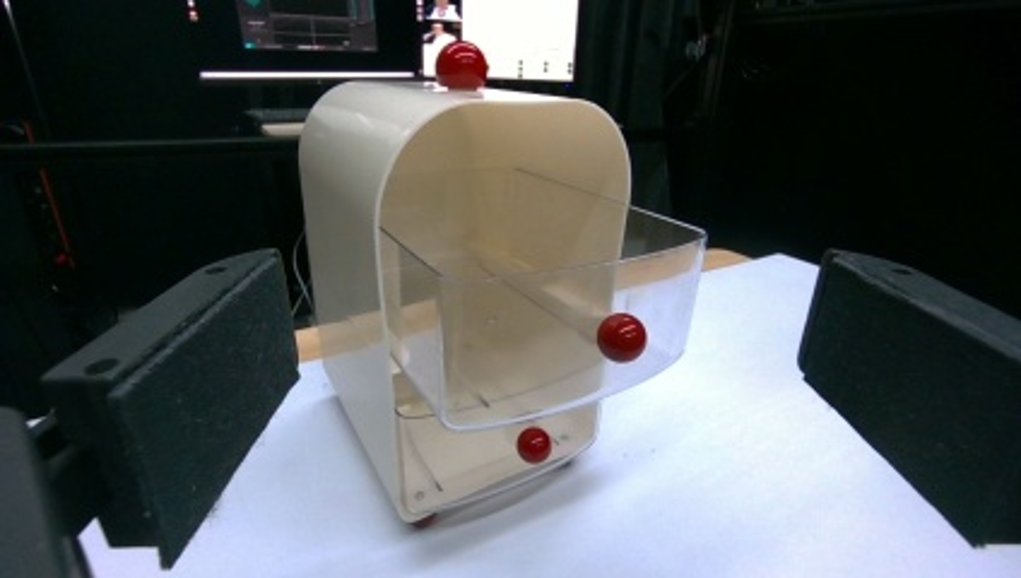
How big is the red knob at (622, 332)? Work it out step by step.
True span: about 1.6 cm
Opposite edges: (622, 314), (622, 362)
Span in pixels = 362 - 314 = 48 px
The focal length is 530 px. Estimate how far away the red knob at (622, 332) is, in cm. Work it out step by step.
Depth = focal length * true span / span in pixels = 530 * 1.6 / 48 = 17.7 cm
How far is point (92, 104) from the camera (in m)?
1.544
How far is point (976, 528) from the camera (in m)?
0.065
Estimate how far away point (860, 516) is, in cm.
28.9
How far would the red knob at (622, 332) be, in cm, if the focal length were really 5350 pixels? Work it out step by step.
Depth = focal length * true span / span in pixels = 5350 * 1.6 / 48 = 178.3 cm
